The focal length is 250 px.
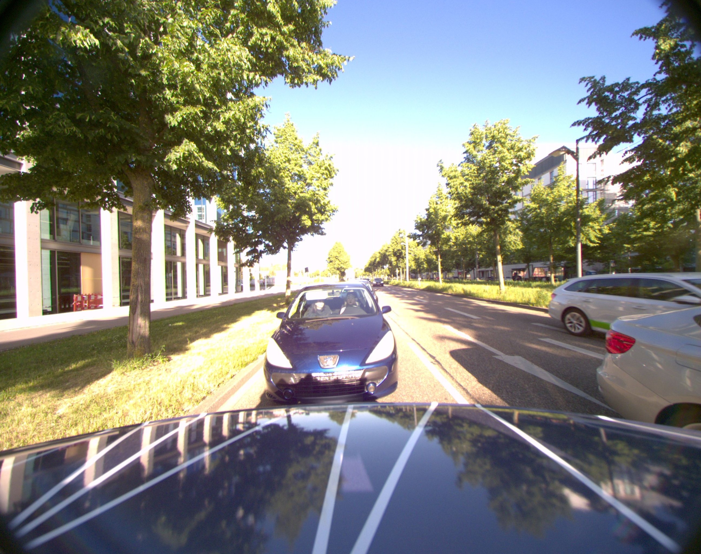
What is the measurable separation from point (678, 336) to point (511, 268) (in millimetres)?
80578

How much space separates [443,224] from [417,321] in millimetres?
17756

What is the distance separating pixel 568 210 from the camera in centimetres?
2181

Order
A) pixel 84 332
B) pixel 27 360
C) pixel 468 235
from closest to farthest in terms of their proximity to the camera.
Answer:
1. pixel 27 360
2. pixel 84 332
3. pixel 468 235

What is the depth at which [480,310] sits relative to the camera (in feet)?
37.4

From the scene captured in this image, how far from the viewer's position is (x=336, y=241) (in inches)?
2144

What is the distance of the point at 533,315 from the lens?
23.4 ft

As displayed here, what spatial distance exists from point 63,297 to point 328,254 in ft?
135

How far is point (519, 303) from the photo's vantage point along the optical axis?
11316 millimetres

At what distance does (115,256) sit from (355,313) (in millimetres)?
17934

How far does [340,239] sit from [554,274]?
47695 millimetres

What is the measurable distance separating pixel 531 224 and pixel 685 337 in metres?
29.6

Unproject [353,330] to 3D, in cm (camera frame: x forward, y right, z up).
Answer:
(341, 3, -71)

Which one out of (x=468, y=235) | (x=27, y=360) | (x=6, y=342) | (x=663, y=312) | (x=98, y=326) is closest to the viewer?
(x=663, y=312)

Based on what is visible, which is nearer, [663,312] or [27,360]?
[663,312]

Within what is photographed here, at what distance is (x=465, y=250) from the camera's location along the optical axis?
136 feet

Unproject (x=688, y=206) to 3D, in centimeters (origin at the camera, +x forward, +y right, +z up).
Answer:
(1477, 2019, 440)

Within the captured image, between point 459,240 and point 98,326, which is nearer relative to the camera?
point 98,326

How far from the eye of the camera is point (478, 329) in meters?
7.42

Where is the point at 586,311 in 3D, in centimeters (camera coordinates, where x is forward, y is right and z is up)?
(544, 519, -70)

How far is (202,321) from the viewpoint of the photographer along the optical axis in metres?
9.88

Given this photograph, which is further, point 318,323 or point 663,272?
point 663,272

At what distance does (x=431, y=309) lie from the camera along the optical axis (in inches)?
465
